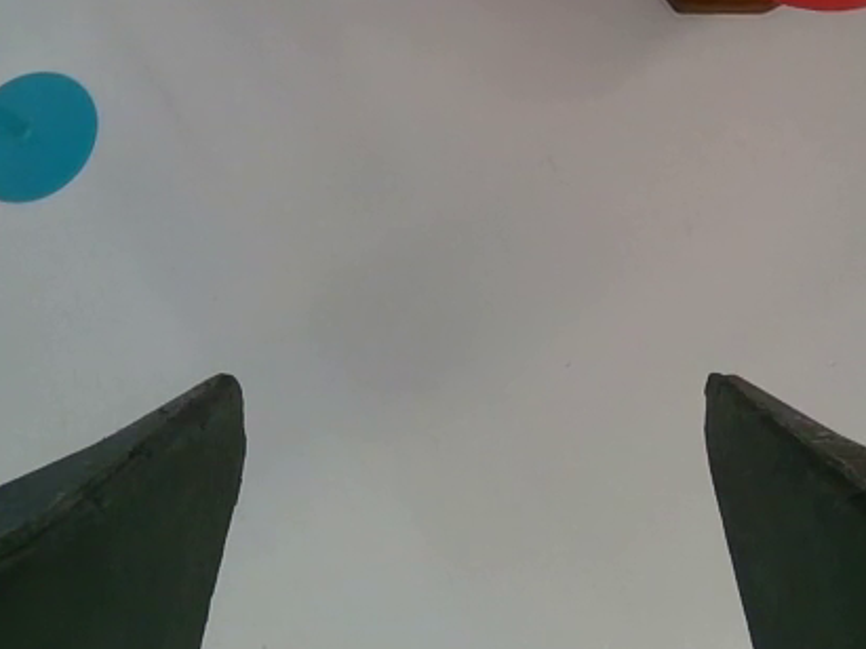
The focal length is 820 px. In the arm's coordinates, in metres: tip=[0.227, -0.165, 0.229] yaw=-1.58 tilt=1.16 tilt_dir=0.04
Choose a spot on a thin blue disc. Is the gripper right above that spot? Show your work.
Thin blue disc: at (30, 167)
Where the gripper would land: (539, 474)
Error right in the image ≈ -0.259 m
Error up in the image ≈ 0.160 m
Image right, in the arm's axes = (cos(yaw), sin(yaw)) = (cos(-1.58), sin(-1.58)) = (-0.009, -1.000)
Image up, in the arm's axes = (-sin(yaw), cos(yaw)) = (1.000, -0.009)
Move = error right × image right + error up × image up = -0.259 × (-0.009, -1.000) + 0.160 × (1.000, -0.009) = (0.162, 0.258) m
New position = tip + move = (0.227, -0.165) + (0.162, 0.258) = (0.389, 0.093) m
Length of the move = √(0.162² + 0.258²) = 0.305 m
Lined up (within 0.02 m)? 0.305 ≥ 0.02, so no
